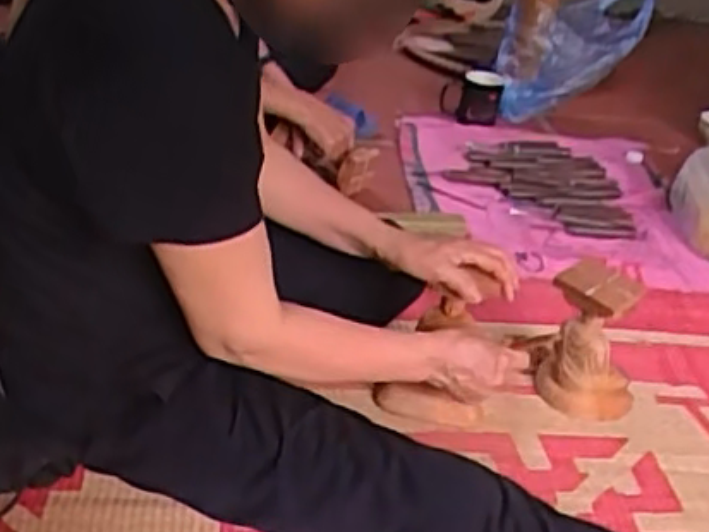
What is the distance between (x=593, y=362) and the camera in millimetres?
1143

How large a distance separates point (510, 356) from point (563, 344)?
164mm

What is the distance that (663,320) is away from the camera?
139.1 centimetres

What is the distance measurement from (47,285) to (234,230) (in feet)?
0.610

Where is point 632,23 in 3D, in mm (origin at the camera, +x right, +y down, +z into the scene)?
(599, -526, 2189)

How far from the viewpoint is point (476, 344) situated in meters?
1.000

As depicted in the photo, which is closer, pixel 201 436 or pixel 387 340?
pixel 201 436

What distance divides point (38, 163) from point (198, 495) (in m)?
0.347

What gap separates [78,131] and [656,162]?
158.4cm

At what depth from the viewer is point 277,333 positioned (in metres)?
0.856

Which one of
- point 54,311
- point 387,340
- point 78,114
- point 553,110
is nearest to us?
point 78,114

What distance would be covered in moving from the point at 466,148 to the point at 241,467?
1131 millimetres

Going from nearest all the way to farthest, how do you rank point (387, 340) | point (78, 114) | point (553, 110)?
point (78, 114) < point (387, 340) < point (553, 110)

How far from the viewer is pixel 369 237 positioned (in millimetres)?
1065

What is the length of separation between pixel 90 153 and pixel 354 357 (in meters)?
0.335

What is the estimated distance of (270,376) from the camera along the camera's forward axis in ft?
2.947

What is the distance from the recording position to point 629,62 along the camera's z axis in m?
2.282

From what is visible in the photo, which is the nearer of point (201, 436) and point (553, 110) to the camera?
point (201, 436)

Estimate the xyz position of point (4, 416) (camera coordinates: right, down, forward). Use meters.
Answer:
(-0.345, 0.147, 0.905)

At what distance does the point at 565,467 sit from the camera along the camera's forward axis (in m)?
1.078

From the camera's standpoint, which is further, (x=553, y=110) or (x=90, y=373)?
(x=553, y=110)

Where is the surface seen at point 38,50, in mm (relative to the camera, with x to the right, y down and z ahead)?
(-256, -174, 762)

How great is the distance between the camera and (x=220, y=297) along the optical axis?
0.803m
